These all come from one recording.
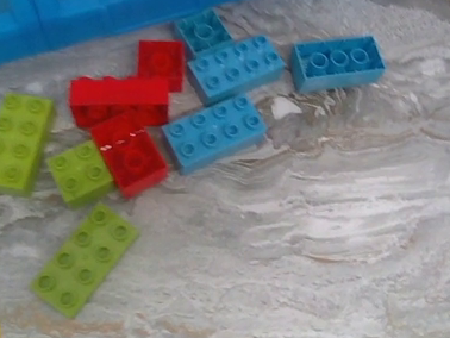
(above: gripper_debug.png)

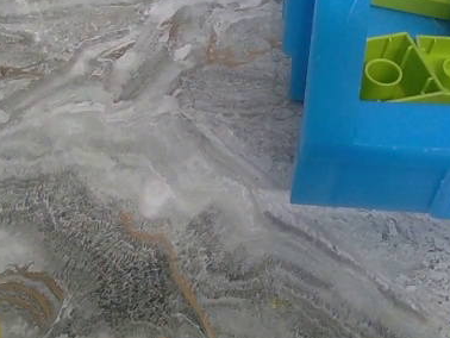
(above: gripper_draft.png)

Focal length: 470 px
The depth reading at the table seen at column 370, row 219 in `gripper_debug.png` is 32.1 cm.
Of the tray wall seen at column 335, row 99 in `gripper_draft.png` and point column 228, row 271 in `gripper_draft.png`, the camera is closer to the tray wall seen at column 335, row 99 in `gripper_draft.png`.
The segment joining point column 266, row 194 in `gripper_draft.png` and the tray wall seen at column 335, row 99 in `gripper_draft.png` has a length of 6.8 cm.
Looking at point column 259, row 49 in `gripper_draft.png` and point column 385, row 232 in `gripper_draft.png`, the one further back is point column 259, row 49 in `gripper_draft.png`.
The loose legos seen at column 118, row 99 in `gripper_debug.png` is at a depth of 29.8 cm.
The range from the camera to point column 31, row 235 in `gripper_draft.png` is 16.2 cm.
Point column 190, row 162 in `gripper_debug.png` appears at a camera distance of 30.1 cm.
